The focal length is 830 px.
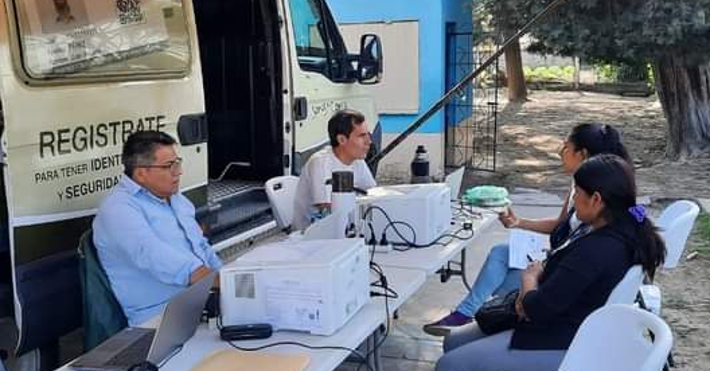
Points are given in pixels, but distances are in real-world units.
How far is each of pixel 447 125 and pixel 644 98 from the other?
1128 centimetres

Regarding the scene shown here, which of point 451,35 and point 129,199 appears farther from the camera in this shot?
point 451,35

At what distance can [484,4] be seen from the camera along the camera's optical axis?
34.3 feet

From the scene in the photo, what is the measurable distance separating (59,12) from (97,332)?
127cm

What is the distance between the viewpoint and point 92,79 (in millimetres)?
3381

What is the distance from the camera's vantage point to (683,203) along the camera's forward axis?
3967 mm

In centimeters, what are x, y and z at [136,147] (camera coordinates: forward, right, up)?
(310, -83, 15)

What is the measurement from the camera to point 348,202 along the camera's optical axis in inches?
133

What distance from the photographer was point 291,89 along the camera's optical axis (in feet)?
17.5

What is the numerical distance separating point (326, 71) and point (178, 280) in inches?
125

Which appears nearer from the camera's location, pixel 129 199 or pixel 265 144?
pixel 129 199

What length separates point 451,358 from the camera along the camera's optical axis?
286 cm

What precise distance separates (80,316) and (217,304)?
106 cm

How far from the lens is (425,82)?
973cm

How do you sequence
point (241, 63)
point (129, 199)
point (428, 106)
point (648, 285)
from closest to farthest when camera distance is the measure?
point (129, 199) < point (648, 285) < point (241, 63) < point (428, 106)

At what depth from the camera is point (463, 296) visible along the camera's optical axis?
17.1 ft

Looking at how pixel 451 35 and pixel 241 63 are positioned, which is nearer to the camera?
pixel 241 63

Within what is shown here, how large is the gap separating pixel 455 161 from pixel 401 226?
7.11 metres

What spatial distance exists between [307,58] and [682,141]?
6550mm

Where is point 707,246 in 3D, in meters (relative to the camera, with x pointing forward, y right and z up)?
(6.45, 2.68, -0.47)

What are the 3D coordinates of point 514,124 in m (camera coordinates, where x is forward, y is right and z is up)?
(14.94, 2.83, 1.09)

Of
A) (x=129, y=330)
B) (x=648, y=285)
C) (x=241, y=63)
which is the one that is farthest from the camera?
(x=241, y=63)

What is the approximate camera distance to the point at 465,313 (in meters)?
3.97
